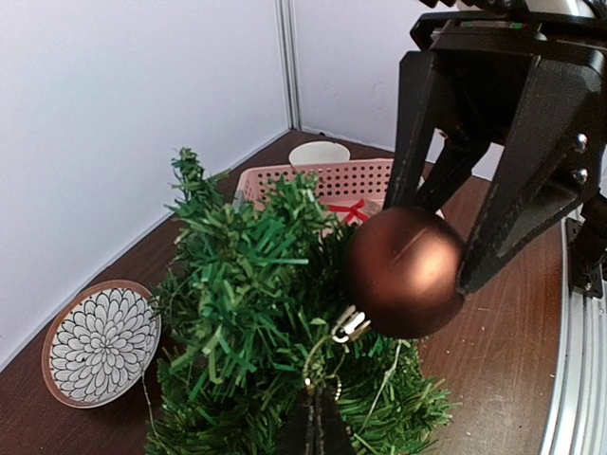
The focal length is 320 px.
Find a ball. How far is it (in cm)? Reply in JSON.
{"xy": [403, 272], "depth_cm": 9.5}
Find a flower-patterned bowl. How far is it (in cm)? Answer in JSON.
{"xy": [102, 343], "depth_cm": 37.3}
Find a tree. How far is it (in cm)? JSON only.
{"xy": [247, 303], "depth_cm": 10.8}
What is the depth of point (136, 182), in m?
0.541
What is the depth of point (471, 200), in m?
0.574
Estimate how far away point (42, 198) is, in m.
0.387
